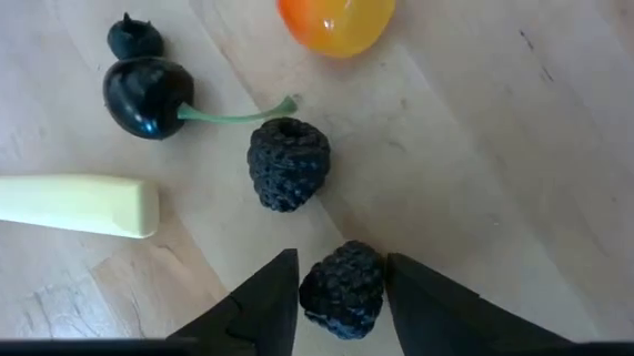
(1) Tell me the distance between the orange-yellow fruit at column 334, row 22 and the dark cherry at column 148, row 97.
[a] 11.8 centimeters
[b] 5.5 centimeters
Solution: b
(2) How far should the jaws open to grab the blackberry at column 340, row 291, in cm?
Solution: 2.1 centimeters
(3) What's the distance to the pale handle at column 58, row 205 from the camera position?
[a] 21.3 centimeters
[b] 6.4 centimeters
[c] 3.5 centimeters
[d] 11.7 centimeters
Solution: d
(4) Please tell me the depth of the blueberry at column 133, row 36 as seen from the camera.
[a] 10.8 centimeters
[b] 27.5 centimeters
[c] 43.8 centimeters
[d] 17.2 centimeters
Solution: a
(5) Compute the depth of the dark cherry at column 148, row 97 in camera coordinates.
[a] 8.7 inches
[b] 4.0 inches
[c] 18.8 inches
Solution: b
